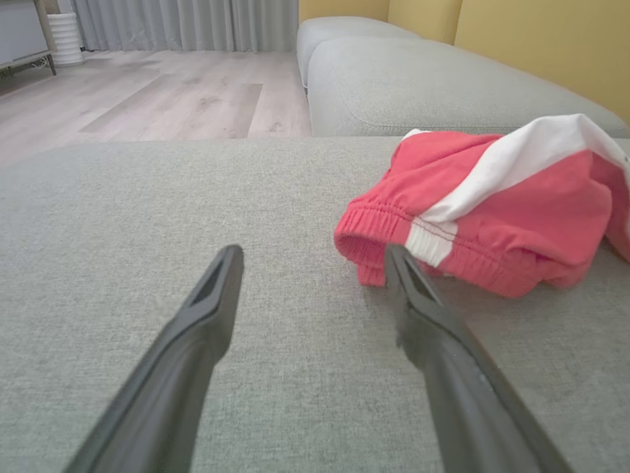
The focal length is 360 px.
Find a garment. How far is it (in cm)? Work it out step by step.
Location: (501, 204)
Edge pixels: (539, 118), (549, 283)
Apparent span = √((549 − 539)² + (283 − 118)²) = 165 px
Physical span ≈ 7.6 cm
Distance from the camera = focal length × physical span / apparent span = 360 × 7.6 / 165 = 16.6 cm
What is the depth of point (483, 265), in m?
0.155
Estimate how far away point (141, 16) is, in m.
3.191
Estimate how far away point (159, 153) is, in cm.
38.2
